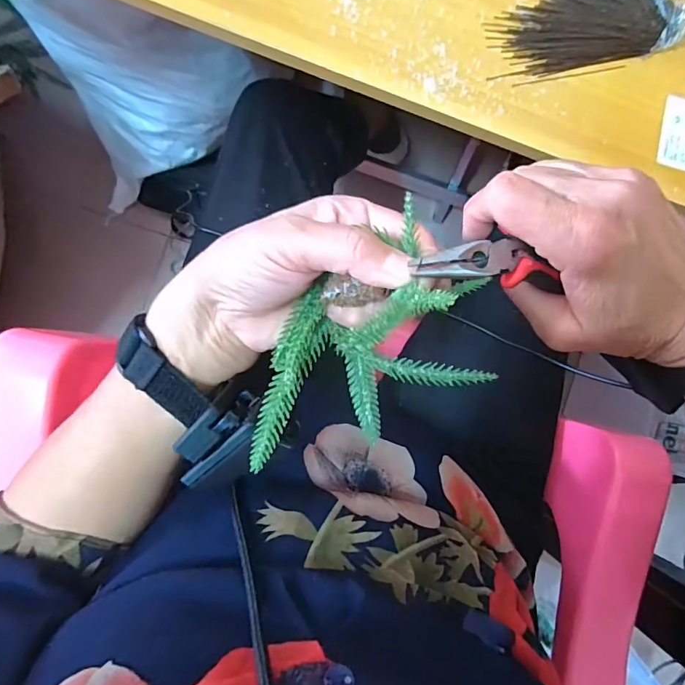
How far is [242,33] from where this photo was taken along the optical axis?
334 mm

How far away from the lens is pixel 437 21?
335 mm

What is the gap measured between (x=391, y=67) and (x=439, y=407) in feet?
0.912

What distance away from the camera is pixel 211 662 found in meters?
0.189

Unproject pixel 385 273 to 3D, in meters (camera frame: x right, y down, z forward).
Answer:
(0.018, -0.028, 0.178)

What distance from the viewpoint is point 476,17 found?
0.336 metres

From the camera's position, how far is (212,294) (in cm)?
21.1

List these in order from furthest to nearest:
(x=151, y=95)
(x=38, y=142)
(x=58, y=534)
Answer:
1. (x=38, y=142)
2. (x=151, y=95)
3. (x=58, y=534)

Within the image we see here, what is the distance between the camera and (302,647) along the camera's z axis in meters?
0.196

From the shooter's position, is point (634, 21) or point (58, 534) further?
point (634, 21)

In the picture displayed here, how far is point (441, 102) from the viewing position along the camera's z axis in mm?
334

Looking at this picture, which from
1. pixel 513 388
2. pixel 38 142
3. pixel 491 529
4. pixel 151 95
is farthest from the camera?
pixel 38 142

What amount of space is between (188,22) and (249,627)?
39.1cm

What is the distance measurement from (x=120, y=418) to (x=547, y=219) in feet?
0.749

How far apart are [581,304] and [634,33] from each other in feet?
1.003

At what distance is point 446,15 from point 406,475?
352mm

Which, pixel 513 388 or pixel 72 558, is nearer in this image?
pixel 72 558

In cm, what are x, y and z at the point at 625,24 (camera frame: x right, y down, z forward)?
(22.8, -25.6, 33.2)

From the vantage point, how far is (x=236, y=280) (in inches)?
7.91

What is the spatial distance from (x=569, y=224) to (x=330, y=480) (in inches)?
8.29

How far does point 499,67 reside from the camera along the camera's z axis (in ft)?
1.100

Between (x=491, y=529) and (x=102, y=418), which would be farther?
(x=491, y=529)

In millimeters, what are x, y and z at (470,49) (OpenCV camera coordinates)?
(101, -229, 335)
